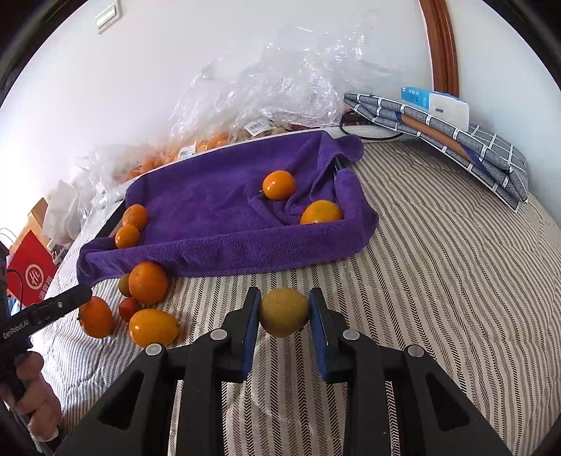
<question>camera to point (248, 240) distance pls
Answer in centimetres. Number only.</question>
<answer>15.0</answer>
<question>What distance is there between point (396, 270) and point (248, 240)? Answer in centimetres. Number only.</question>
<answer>11.1</answer>
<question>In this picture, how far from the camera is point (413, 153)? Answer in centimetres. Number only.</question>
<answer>27.3</answer>
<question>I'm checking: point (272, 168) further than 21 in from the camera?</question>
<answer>no</answer>
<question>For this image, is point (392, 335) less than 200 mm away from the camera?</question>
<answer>yes</answer>
